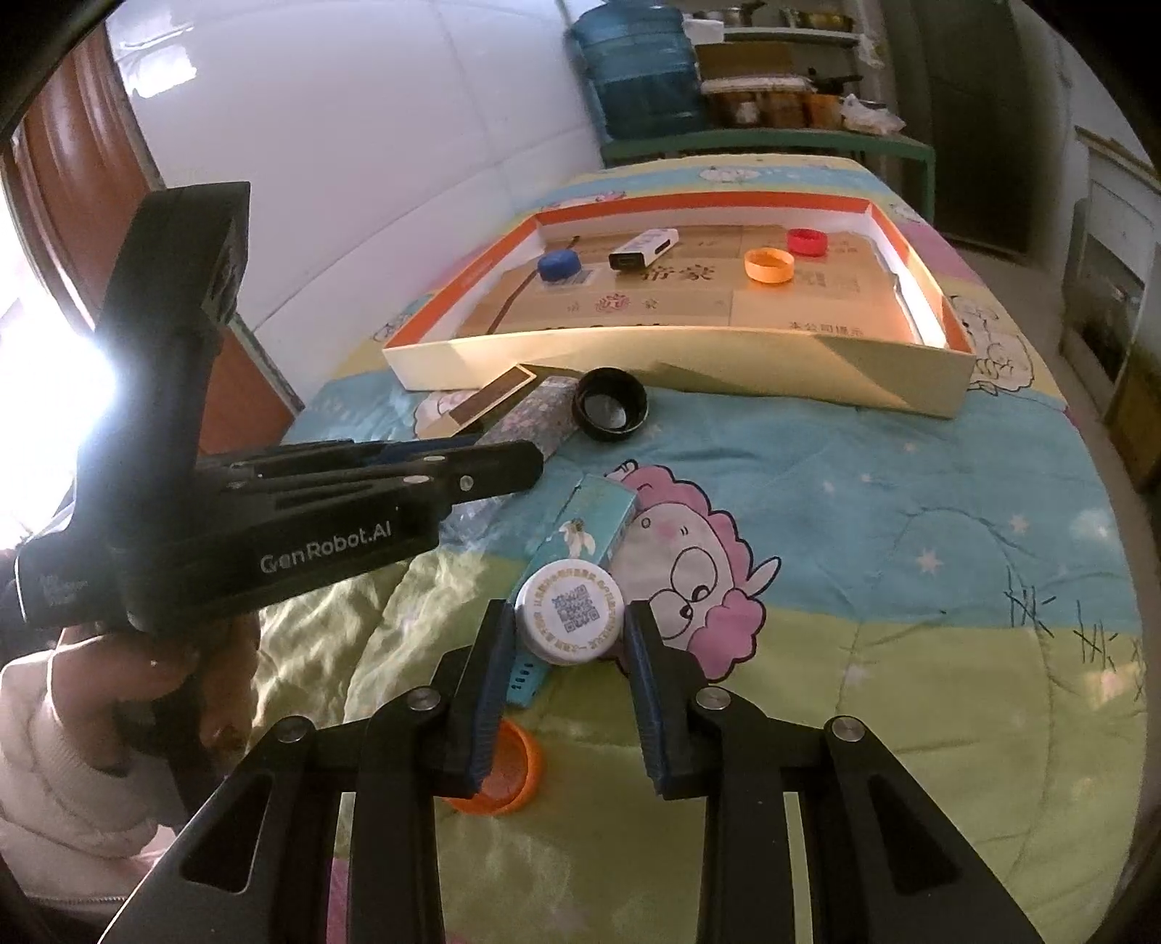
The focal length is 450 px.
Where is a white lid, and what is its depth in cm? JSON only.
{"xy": [570, 608], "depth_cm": 11.7}
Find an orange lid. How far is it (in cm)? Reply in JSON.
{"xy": [517, 762], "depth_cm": 10.8}
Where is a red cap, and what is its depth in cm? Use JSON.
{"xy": [800, 240], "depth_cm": 23.5}
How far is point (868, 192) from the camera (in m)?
0.331
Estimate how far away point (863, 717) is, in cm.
9.1
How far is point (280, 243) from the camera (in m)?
0.257
